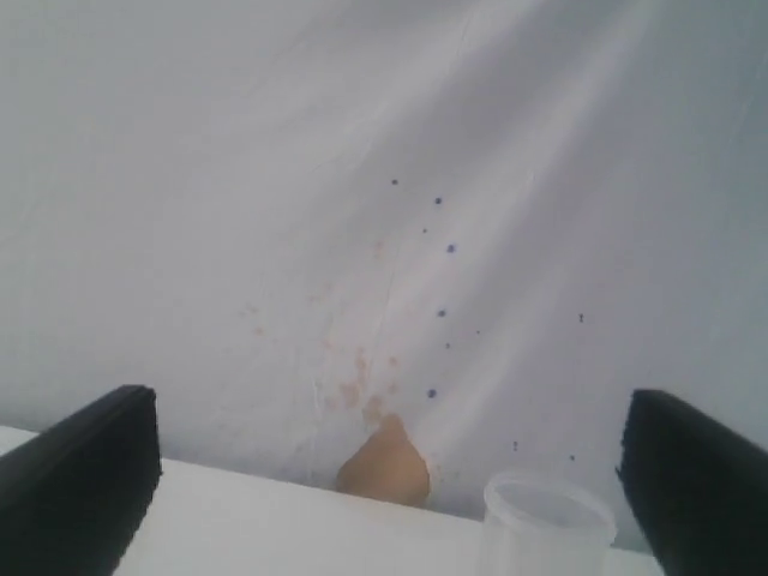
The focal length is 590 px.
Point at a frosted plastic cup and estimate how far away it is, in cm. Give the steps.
Pixel: (546, 528)
Endpoints: (484, 523), (615, 523)
Span in the image = 615 - 484 = 131 px
Real span ≈ 11.0 cm
Depth = focal length * real span / span in the image = 590 * 11.0 / 131 = 49.5 cm
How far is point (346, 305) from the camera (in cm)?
76.8
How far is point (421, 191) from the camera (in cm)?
75.2
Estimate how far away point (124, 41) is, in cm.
72.1
